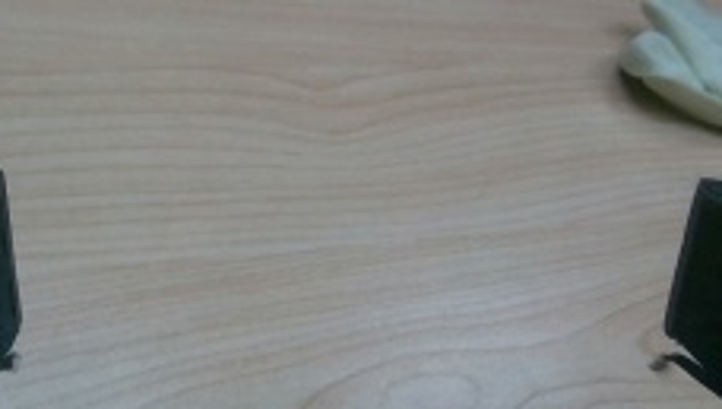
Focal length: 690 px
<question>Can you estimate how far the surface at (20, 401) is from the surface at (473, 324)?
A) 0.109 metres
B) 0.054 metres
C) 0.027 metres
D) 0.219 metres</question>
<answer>A</answer>
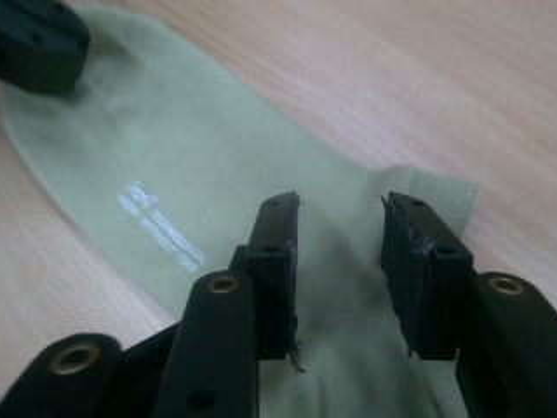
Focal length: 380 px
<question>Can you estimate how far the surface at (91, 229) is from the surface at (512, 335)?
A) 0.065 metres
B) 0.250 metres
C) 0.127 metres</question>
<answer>C</answer>
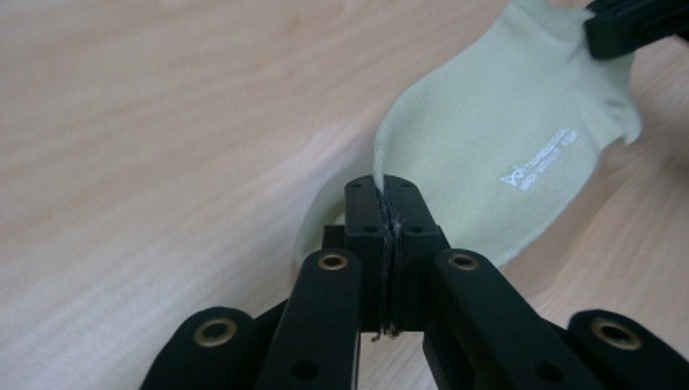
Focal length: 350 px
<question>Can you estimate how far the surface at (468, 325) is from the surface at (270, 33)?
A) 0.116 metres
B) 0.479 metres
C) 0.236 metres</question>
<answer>C</answer>
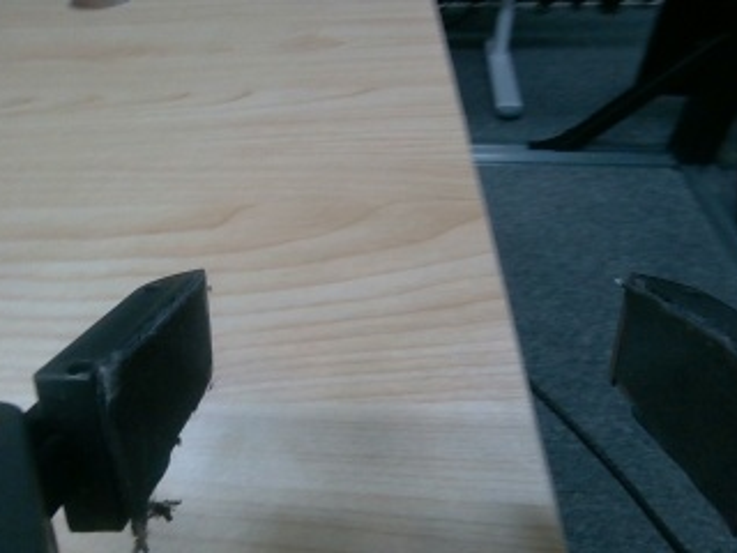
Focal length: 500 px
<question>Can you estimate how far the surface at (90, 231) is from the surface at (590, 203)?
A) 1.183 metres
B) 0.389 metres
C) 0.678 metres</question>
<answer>A</answer>
